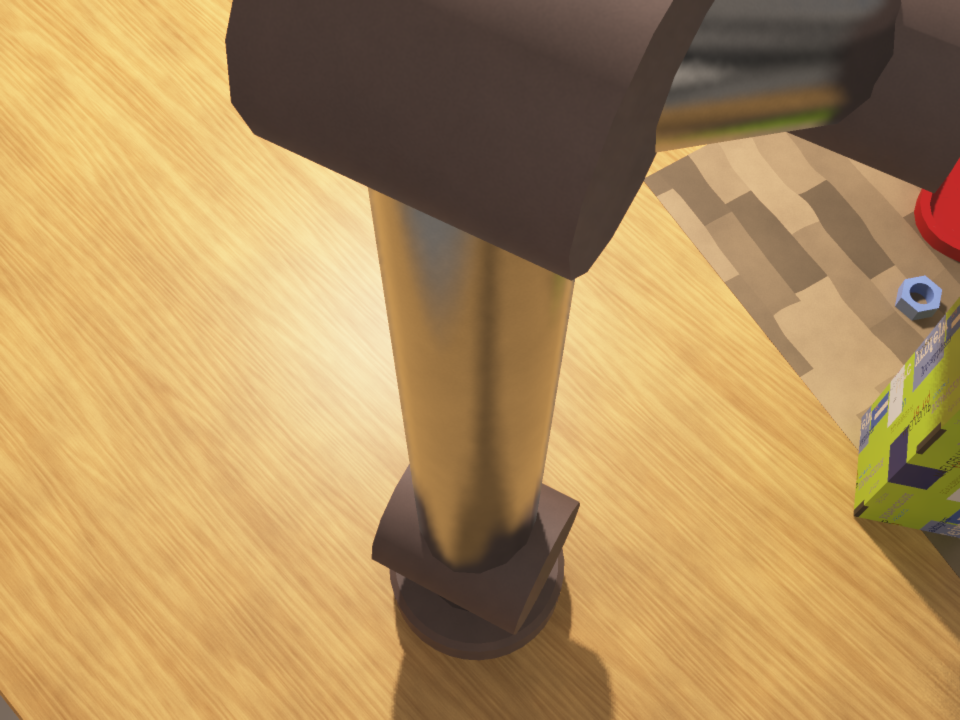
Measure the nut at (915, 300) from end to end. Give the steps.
True size ~ 3.0 cm
Edge pixels: (904, 314), (931, 282)
Apparent size = sqrt((931 - 904)**2 + (314 - 282)**2) = 42 px
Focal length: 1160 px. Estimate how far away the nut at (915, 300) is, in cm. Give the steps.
Depth = focal length * true size / apparent size = 1160 * 3.0 / 42 = 82.9 cm
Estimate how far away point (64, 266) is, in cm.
81.4
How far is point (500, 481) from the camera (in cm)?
46.9
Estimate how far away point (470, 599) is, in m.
0.605
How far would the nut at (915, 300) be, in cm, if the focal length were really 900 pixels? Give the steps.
Depth = focal length * true size / apparent size = 900 * 3.0 / 42 = 64.3 cm
